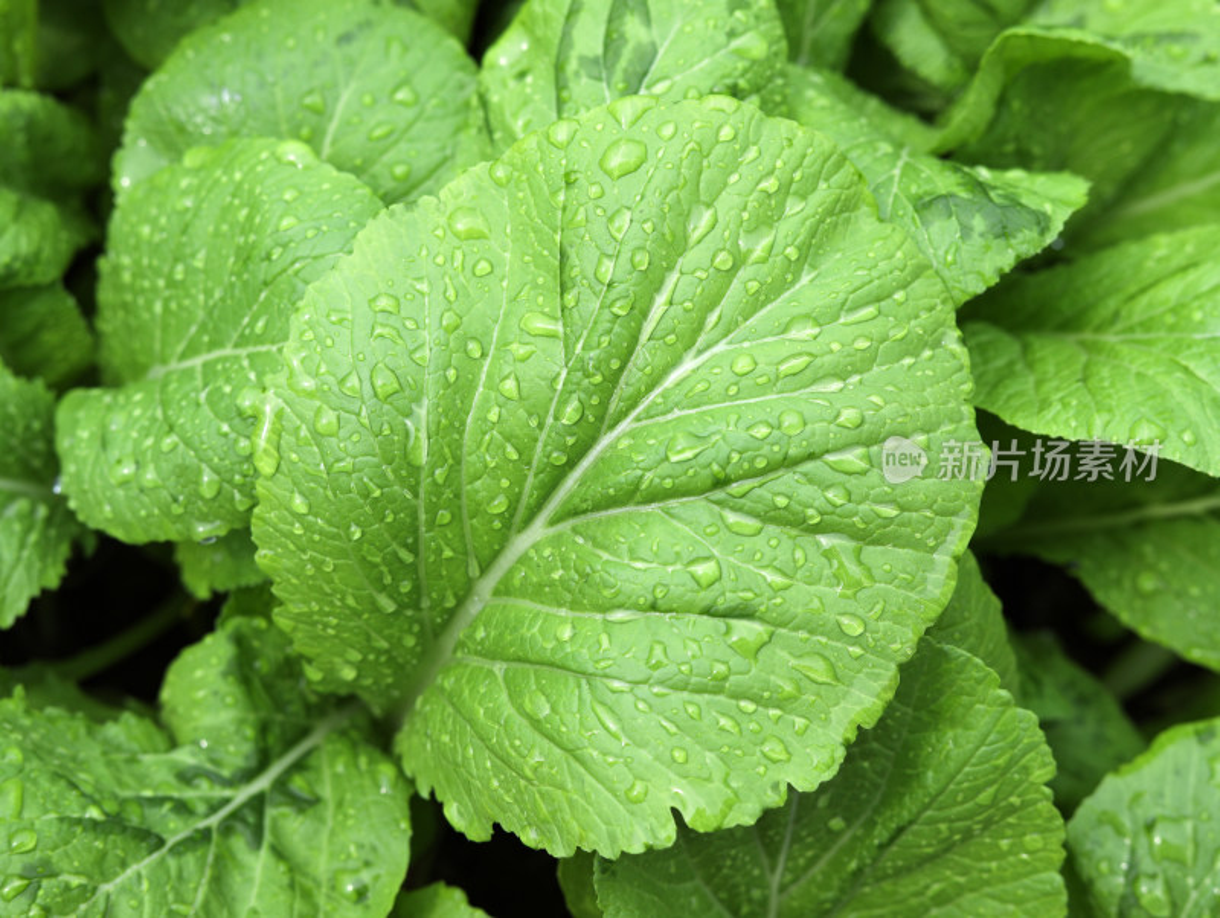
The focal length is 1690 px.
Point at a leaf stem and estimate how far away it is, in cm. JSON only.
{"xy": [124, 642], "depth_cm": 47.5}
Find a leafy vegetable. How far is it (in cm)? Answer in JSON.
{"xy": [615, 482], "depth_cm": 35.2}
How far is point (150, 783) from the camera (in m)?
0.383
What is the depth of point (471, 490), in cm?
36.4
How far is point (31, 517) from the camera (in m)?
0.418
